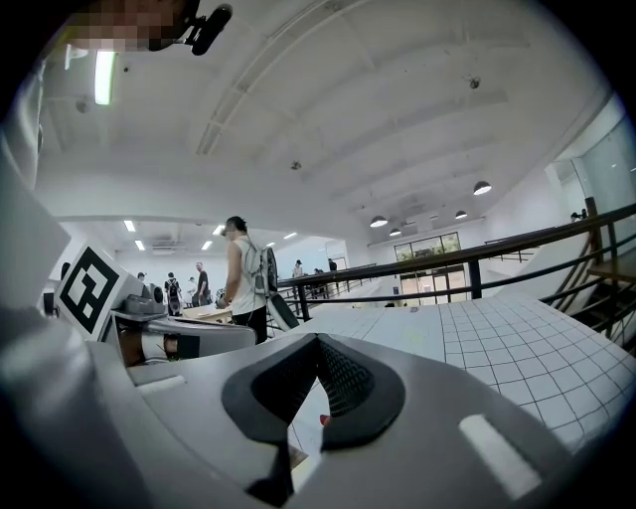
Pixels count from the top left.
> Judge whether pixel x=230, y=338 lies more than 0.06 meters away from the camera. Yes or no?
yes
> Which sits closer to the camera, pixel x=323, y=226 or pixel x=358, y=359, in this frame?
pixel x=358, y=359
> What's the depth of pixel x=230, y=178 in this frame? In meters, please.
2.30 meters
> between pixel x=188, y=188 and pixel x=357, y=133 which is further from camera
pixel x=357, y=133
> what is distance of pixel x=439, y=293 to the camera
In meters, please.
0.77 meters
